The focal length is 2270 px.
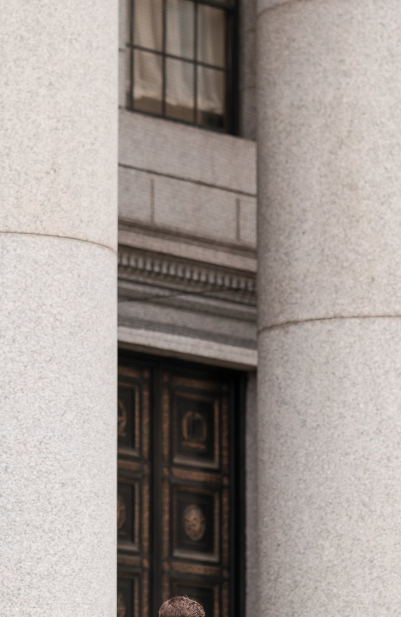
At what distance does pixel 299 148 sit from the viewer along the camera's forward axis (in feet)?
53.3

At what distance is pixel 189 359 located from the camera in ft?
71.9

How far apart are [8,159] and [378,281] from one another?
2992 mm

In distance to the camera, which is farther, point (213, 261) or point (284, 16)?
point (213, 261)

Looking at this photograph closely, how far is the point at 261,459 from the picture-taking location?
16.3 meters

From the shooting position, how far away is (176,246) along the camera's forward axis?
21471 mm

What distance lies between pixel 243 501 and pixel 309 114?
674 centimetres

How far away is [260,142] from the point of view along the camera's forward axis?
16.7 m

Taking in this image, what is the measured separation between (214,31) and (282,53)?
6687 millimetres

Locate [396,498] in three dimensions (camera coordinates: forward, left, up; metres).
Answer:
(15.49, -1.34, -1.30)

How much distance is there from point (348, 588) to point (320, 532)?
0.44 meters

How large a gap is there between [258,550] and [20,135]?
395cm

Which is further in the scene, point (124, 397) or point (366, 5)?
point (124, 397)

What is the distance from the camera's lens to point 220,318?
22.1 m

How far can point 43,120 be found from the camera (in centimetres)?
1441

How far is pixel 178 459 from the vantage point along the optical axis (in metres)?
21.9

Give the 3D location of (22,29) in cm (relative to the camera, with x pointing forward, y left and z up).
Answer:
(1446, 113, 177)

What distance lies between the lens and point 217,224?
22.0 metres

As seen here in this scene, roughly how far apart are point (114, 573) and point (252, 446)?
7.87 metres

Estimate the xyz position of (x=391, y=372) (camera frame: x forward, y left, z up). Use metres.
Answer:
(15.69, -1.33, -0.44)

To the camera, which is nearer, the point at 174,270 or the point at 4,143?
the point at 4,143
